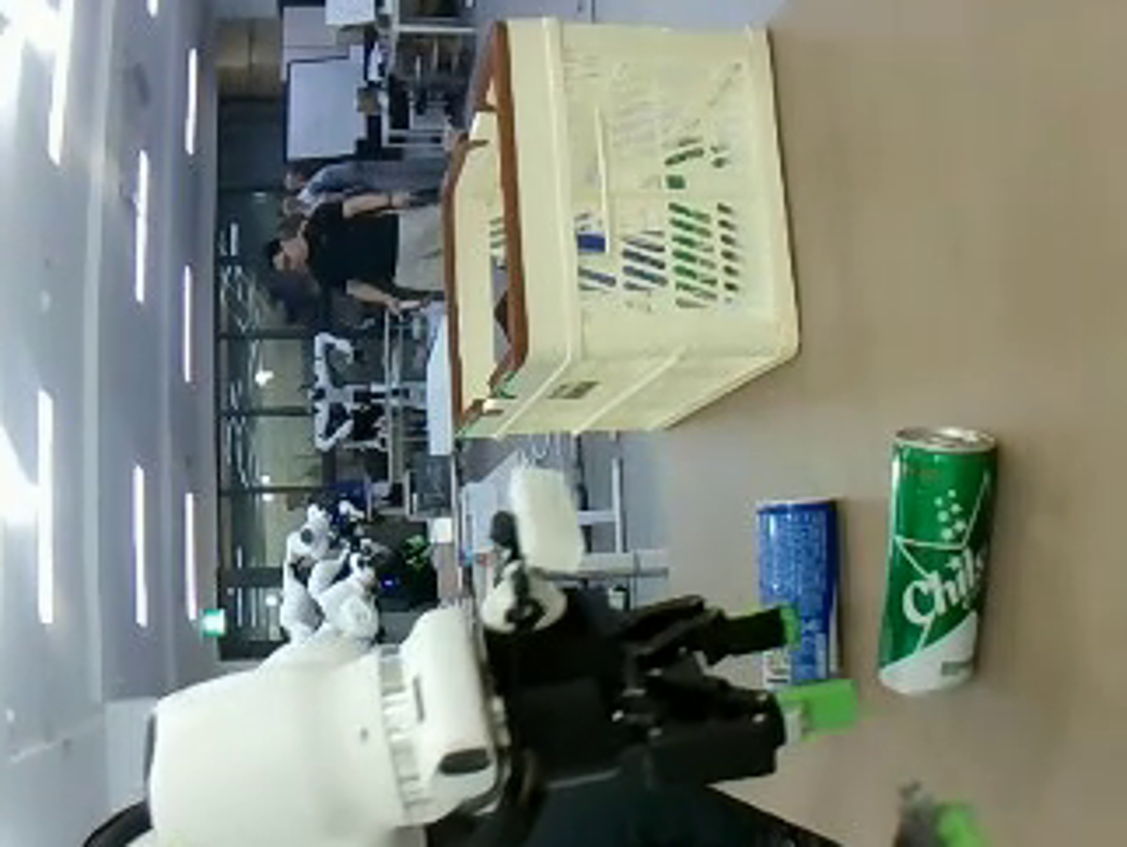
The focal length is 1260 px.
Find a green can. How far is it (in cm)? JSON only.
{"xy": [946, 467], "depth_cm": 60.5}
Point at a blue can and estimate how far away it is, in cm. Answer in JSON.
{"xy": [799, 533], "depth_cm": 81.2}
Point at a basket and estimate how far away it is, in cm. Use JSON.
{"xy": [621, 274], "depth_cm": 84.8}
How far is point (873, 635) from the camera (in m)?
0.783
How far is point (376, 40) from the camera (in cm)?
521.3
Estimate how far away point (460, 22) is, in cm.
533.8
